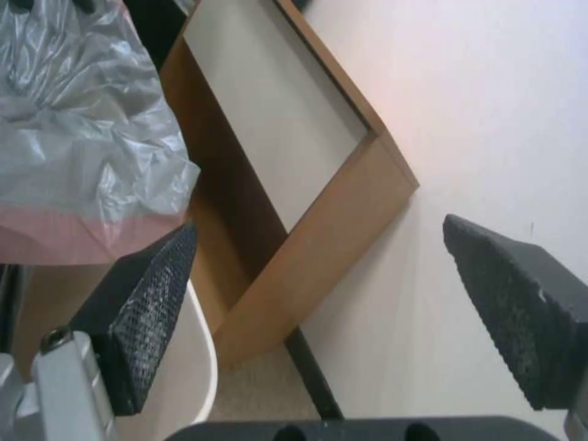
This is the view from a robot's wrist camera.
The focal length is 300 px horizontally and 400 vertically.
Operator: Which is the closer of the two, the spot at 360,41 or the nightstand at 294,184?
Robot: nightstand at 294,184
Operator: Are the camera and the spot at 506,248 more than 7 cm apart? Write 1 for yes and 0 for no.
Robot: 1
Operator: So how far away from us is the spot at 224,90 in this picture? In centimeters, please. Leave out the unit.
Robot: 49.3
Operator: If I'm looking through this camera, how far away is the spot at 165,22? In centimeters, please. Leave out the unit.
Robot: 63.6
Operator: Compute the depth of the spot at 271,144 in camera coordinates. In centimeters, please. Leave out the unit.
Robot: 44.0
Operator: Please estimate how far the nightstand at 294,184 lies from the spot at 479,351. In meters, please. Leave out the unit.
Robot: 0.448
